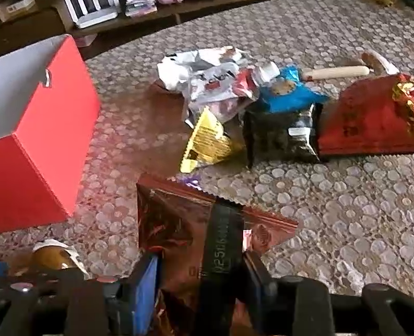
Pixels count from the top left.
What's the depth to the large red bag located at (381,123), in cm? Answer: From the viewpoint of this photo, the large red bag located at (381,123) is 29.8 centimeters away.
The point at (159,214) from the large red bag located at (381,123), distance, in cm? Answer: The distance of the point at (159,214) from the large red bag located at (381,123) is about 22.4 centimeters.
In three-dimensional space, how far apart are the point at (403,161) and the point at (187,301), in cm? Answer: The point at (403,161) and the point at (187,301) sit about 26.7 centimeters from each other.
distance from the point at (230,236) to the reddish-brown foil snack bag located at (199,232), in cm? Answer: The distance separating the point at (230,236) and the reddish-brown foil snack bag located at (199,232) is roughly 1.2 centimeters.
Seen from the camera, which is farther off, the point at (127,261) or the reddish-brown foil snack bag located at (199,232)? Answer: Out of the point at (127,261) and the reddish-brown foil snack bag located at (199,232), the one further from the camera is the point at (127,261).
